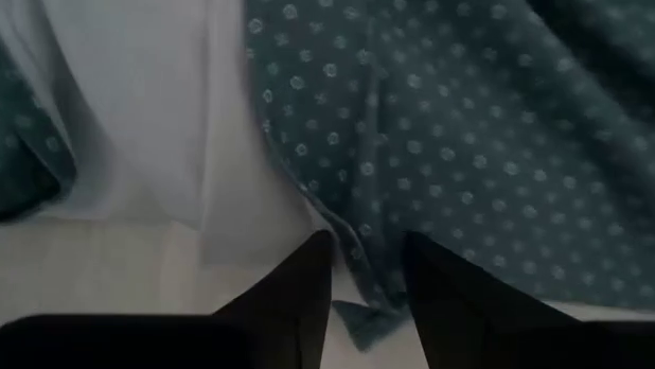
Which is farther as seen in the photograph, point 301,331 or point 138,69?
point 138,69

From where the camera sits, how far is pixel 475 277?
7.3 cm

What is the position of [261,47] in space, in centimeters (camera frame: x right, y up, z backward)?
(-2.0, 4.1, -10.3)

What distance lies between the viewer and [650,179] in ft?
0.369

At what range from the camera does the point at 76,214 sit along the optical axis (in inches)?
4.43

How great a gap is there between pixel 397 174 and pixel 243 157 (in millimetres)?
49

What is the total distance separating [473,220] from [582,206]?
3.8 centimetres

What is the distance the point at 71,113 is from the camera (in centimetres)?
10.7

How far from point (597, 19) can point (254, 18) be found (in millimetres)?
115

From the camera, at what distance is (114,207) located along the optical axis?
0.368 feet

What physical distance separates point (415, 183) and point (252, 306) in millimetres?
69

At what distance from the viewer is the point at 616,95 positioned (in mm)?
117

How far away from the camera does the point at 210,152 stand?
0.107 m

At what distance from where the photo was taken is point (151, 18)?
0.336 ft

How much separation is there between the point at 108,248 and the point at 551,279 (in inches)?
5.91

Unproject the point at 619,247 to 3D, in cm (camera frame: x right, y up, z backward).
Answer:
(10.0, -2.2, -11.5)

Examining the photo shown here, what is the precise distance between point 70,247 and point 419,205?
117mm

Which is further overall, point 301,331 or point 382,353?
point 382,353

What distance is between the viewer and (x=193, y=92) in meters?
0.105

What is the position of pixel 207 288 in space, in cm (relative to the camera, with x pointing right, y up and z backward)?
(-4.1, -3.6, -11.7)
